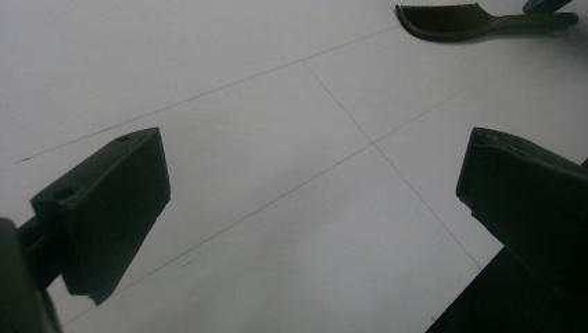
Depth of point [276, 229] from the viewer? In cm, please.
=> About 17.6 cm.
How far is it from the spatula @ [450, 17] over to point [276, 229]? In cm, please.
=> About 30.0 cm.
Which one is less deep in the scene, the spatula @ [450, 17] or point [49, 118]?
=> Point [49, 118].
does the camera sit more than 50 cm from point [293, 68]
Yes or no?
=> No.
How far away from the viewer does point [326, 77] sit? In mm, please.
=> About 247 mm.
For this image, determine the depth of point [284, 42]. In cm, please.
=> About 25.7 cm.
